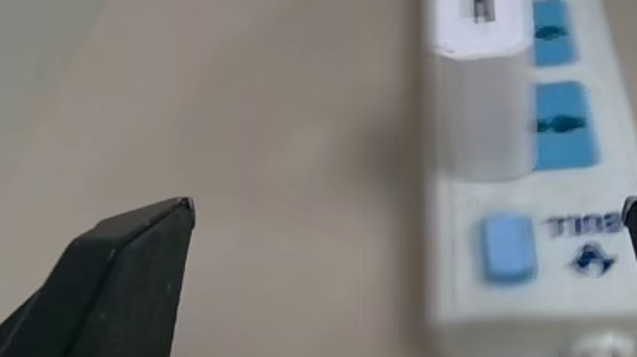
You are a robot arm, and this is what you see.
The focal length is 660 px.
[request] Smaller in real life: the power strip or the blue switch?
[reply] blue switch
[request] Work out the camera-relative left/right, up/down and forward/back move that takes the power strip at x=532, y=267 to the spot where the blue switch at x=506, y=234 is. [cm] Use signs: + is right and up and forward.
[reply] (-0.5, 0.7, 0.5)
